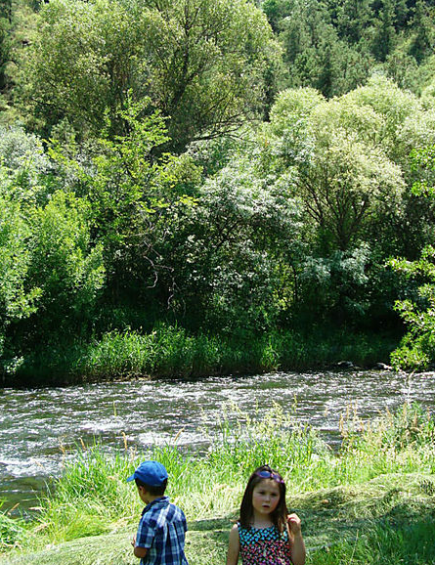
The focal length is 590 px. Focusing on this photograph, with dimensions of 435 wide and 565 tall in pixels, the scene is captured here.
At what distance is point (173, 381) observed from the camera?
68.5 feet

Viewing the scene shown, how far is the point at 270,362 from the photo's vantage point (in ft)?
76.3

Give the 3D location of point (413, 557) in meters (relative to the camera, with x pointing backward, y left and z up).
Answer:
(-4.96, -1.58, -2.21)

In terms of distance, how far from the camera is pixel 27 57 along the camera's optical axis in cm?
2755

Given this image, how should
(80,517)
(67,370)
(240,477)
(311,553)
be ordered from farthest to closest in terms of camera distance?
(67,370) > (240,477) > (80,517) > (311,553)

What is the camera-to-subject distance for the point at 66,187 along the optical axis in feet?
79.2

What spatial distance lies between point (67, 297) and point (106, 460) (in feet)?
41.8

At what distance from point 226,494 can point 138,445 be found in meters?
5.35

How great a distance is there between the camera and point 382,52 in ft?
212

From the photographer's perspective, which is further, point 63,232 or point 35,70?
point 35,70

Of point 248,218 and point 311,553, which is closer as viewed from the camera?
point 311,553

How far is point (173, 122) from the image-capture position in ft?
94.7

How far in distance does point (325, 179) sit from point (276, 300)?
20.5 feet

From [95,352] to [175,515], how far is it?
17.2m

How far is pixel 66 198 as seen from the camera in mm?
23353

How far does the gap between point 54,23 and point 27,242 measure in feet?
40.4

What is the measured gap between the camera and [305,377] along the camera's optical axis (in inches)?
858

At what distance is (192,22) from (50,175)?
402 inches

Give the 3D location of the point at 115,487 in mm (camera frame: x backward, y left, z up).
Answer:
(-8555, 1454, -2906)

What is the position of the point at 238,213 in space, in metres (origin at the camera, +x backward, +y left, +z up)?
(-24.11, -0.84, 2.85)

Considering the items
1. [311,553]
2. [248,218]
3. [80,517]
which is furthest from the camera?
[248,218]

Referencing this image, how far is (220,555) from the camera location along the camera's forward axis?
214 inches
